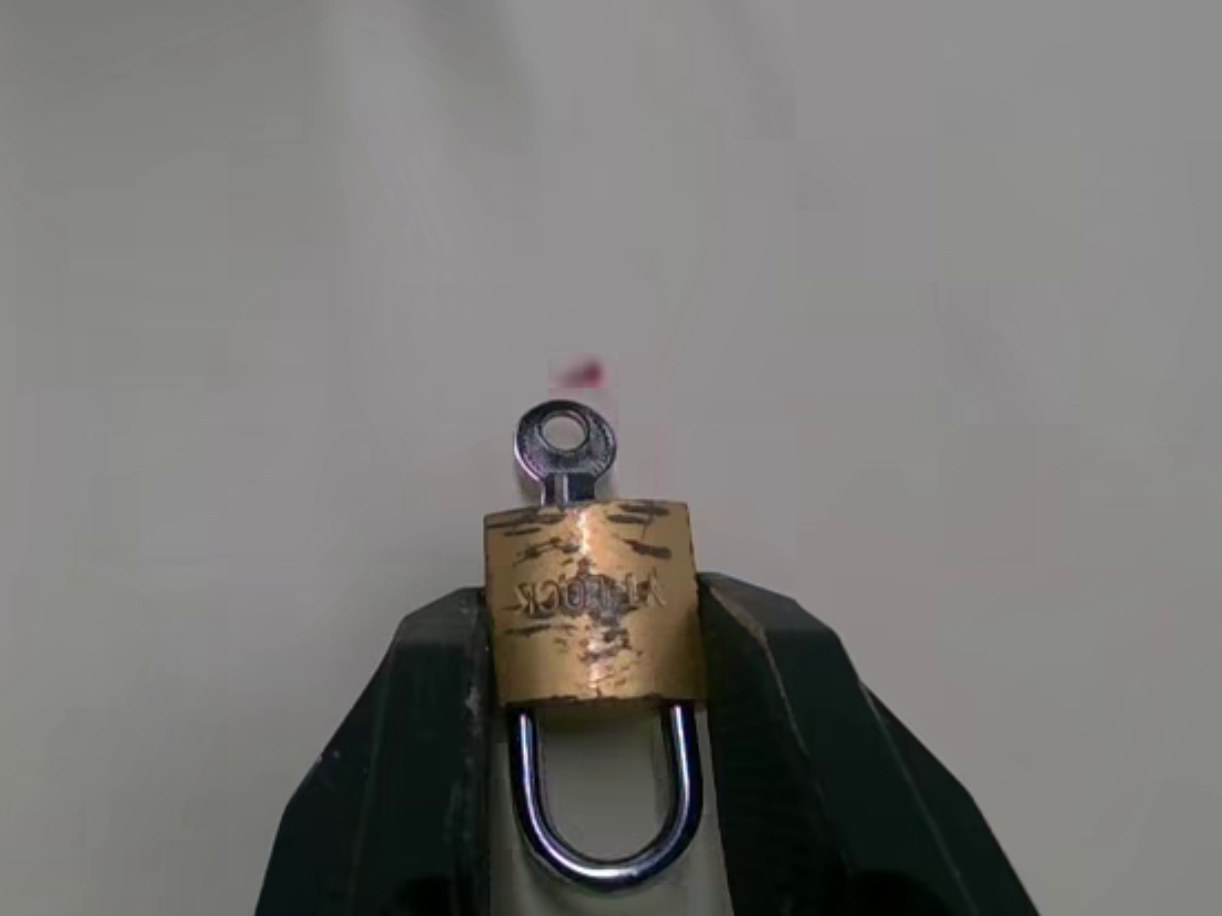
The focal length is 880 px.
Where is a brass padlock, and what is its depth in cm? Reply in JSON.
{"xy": [593, 595], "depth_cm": 9.2}
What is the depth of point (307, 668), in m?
0.101
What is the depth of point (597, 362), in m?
0.120
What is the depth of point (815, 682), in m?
0.072
